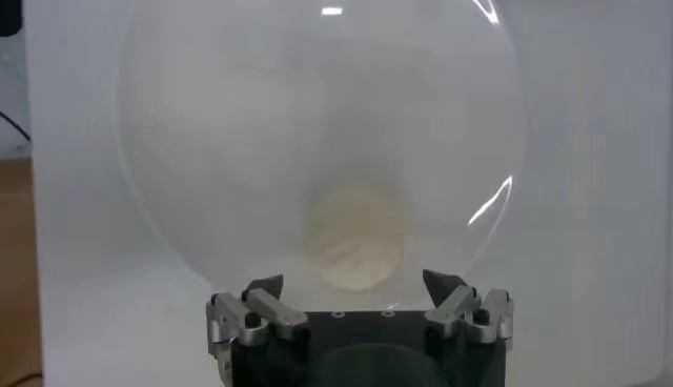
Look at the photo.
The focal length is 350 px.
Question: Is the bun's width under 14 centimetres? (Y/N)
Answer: Y

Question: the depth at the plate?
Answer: 25.1 centimetres

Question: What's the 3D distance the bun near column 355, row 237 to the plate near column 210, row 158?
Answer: 12.7 centimetres

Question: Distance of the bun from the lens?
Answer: 28.4 centimetres

